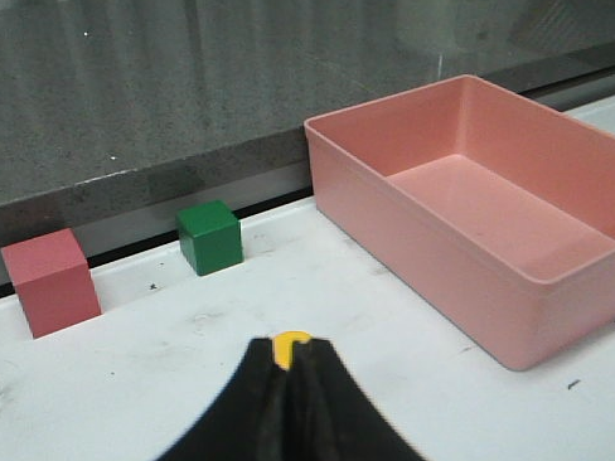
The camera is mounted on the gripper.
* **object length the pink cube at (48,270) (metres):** 0.081
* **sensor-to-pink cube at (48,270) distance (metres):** 0.510
